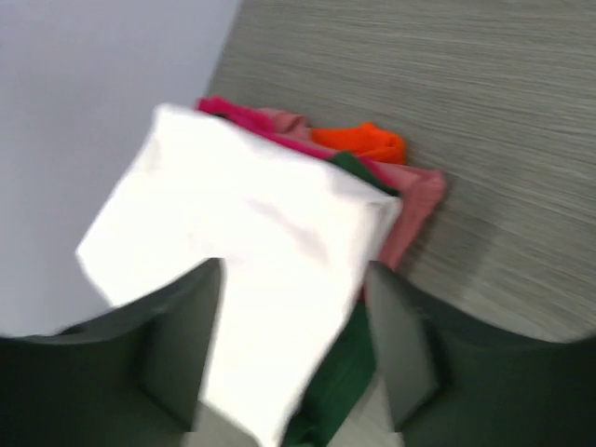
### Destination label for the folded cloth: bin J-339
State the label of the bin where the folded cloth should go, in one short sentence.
The folded cloth should go in bin J-339.

### Give me the depth of the spot near x=251, y=234. I need it in millimetres. Leave out the unit.
279

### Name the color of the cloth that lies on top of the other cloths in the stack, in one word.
White

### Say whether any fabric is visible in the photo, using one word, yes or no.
Yes

### Depth to pixel x=30, y=188, please. I need it in millimetres. Leave out the unit.
482

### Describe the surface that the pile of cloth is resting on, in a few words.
A gray wood-grain surface

